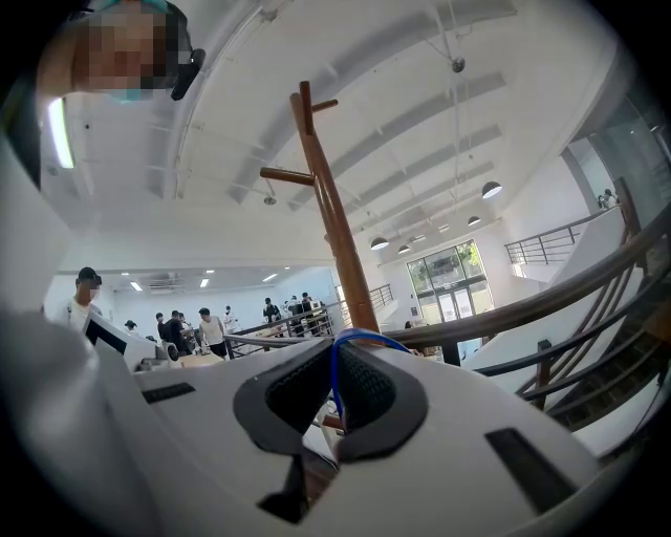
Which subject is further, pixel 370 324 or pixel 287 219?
pixel 287 219

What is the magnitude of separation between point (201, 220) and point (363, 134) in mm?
3767

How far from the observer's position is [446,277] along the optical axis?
5.706 metres

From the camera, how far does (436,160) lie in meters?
3.192

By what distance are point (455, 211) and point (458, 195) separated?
76.8 centimetres

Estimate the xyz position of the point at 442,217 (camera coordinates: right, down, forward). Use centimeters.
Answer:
(418.5, -182.7, 534.2)

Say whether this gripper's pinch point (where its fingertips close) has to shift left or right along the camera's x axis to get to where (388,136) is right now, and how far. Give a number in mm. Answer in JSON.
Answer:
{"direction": "right", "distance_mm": 1071}

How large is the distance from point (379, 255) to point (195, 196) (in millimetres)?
6879

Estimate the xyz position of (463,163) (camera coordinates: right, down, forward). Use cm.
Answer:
(350.0, -275.8, 316.8)

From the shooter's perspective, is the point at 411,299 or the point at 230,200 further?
the point at 411,299

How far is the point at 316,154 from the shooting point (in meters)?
0.215

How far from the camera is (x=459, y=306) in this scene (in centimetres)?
538.0

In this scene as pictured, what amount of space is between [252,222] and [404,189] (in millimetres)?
4302

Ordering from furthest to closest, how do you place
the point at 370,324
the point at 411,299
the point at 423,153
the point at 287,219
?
the point at 411,299, the point at 287,219, the point at 423,153, the point at 370,324

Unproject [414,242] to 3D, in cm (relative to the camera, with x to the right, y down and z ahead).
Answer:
(334.1, -92.2, 621.8)

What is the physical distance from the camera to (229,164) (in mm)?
2219

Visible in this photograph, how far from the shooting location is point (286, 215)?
4220 millimetres

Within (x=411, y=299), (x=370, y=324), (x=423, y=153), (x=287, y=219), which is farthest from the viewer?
(x=411, y=299)

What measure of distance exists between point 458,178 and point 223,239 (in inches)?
259.17

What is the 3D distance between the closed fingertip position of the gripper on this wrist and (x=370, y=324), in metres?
0.083

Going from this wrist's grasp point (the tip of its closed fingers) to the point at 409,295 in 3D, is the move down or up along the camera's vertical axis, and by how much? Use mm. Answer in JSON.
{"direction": "down", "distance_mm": 1279}

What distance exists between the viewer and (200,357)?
6.597 feet

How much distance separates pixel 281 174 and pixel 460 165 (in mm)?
5337

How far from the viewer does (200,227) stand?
9.152 ft

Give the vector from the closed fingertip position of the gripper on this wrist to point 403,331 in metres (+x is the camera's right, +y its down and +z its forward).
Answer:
(0.324, 0.258, 0.567)

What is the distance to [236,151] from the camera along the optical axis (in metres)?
2.064

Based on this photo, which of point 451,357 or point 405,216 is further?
point 405,216
